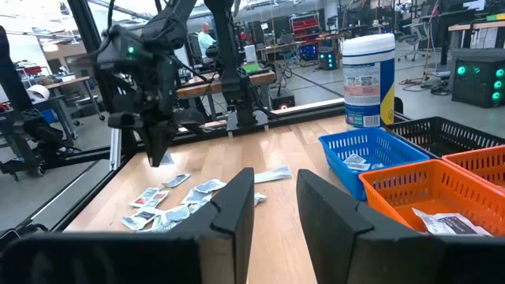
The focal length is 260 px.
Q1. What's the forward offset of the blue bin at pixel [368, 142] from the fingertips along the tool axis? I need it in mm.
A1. 372 mm.

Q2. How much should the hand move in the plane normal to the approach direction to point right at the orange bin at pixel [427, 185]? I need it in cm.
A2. 23.9 cm right, then 12.9 cm down.

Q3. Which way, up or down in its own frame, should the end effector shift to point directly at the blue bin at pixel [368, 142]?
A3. Down.

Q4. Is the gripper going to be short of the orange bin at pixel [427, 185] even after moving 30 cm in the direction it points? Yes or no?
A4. No.

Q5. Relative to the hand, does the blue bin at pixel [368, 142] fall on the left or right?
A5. Right.

